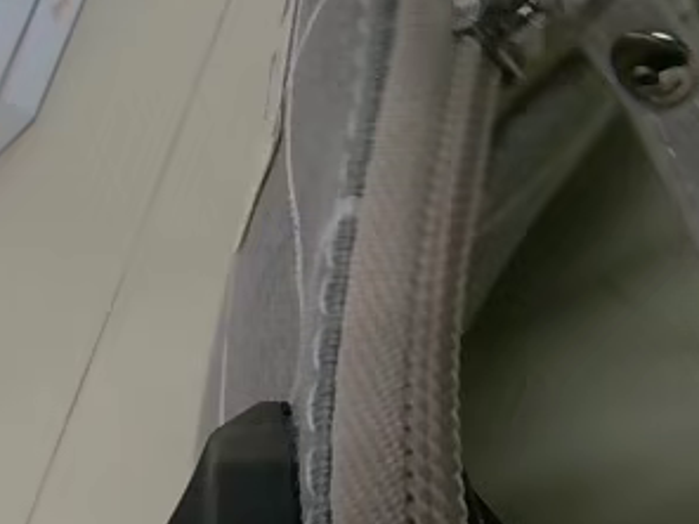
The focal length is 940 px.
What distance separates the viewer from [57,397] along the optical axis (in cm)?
33.5

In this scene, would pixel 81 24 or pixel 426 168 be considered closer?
pixel 426 168

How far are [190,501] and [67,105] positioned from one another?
0.493 meters

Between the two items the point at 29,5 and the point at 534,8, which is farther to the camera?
the point at 29,5

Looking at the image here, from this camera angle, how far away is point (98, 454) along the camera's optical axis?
286 mm

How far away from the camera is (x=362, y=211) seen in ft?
0.236

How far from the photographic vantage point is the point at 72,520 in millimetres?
278

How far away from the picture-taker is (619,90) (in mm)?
92

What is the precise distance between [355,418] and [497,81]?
34 mm

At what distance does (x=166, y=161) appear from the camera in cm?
36.7

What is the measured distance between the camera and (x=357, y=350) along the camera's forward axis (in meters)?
0.067

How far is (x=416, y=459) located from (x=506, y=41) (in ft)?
0.129

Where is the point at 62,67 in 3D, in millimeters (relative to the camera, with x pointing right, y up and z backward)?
(-181, 123, -588)

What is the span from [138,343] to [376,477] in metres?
0.252

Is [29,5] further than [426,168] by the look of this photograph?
Yes

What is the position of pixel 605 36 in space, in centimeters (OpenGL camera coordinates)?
(2.2, 2.0, -8.9)

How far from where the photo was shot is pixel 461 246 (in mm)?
73

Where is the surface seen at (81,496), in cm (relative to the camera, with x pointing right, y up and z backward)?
(-8.3, -7.3, -28.1)

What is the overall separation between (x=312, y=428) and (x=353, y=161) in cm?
2.2

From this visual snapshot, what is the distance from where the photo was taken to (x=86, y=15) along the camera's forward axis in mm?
602
